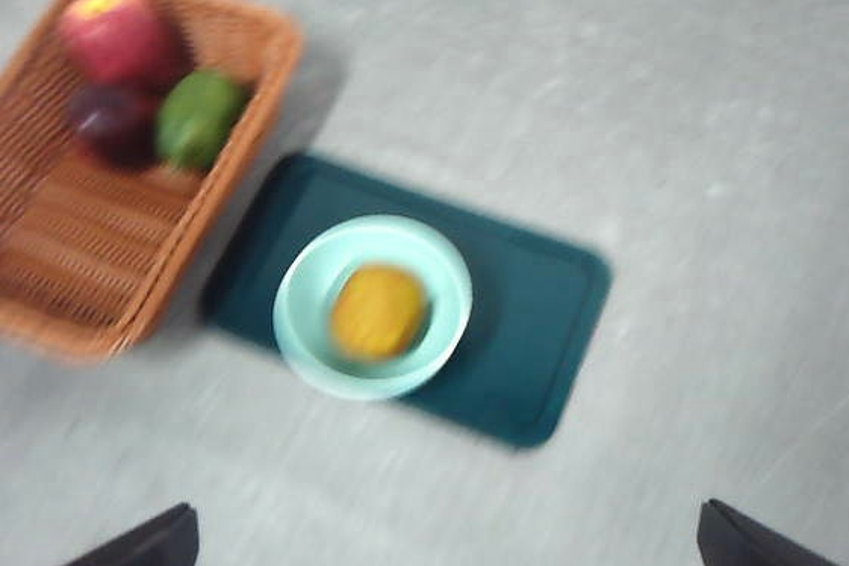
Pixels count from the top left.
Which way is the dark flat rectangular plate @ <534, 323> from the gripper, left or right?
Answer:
right
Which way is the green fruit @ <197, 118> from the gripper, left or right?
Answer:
left
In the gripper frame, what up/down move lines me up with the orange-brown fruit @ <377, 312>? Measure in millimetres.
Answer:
down by 59 mm
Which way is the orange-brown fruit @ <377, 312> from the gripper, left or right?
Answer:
left
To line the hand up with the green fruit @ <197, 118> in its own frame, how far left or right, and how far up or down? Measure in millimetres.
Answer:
left by 174 mm, then up by 56 mm
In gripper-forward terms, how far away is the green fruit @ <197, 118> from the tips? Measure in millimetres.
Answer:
about 402 mm
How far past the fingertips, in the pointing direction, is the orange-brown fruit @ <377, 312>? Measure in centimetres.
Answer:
about 31.7 cm
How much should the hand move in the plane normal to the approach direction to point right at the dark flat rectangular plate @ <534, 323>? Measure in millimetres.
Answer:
right by 62 mm, then down by 79 mm
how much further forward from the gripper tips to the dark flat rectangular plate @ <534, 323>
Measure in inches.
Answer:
about 14.0 in
